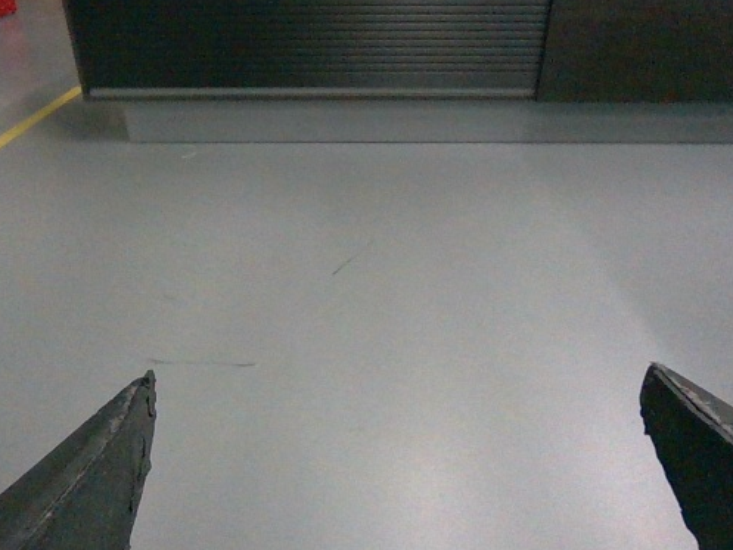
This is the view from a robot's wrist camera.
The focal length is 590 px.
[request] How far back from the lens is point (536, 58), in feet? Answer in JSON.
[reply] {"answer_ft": 5.5}
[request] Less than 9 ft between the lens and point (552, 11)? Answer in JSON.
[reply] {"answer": true}
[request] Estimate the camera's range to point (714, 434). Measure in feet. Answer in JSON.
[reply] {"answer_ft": 0.3}
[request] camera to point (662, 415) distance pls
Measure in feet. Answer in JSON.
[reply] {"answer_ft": 0.3}
